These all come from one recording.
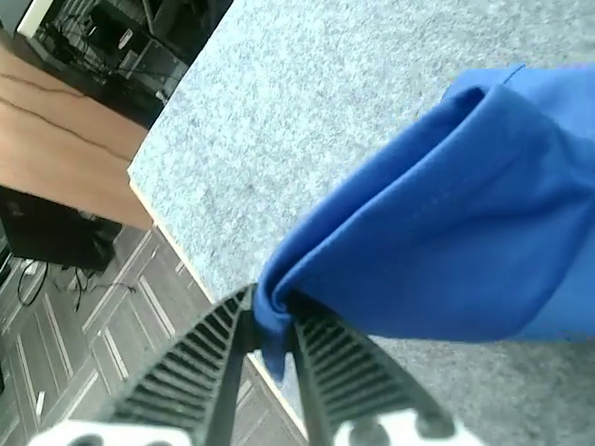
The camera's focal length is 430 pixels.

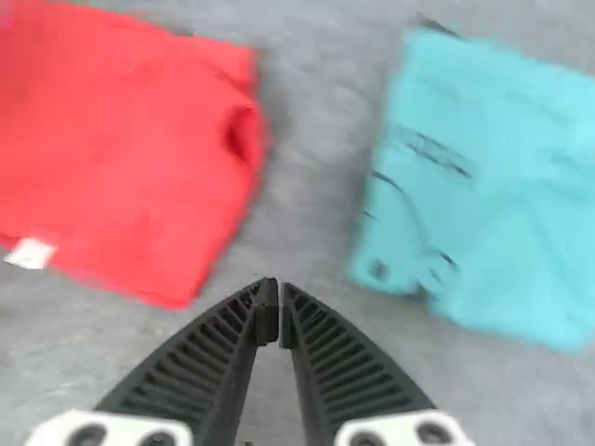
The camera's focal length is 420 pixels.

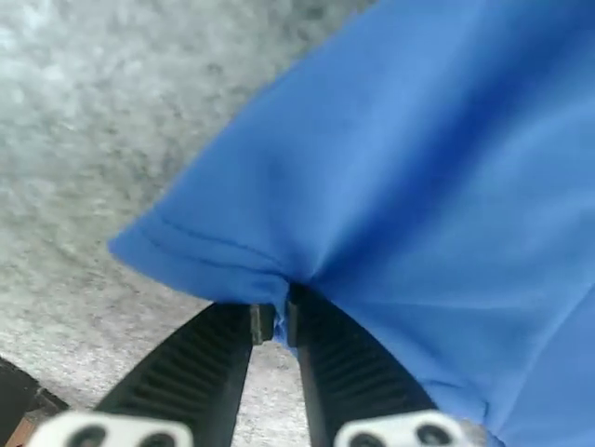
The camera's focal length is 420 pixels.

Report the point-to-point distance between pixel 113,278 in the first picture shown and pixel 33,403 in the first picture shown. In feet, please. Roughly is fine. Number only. 2
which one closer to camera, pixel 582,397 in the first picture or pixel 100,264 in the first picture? pixel 582,397 in the first picture
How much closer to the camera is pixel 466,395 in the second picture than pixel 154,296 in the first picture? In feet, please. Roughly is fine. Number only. 4
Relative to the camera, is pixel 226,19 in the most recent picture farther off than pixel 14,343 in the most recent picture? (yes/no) no
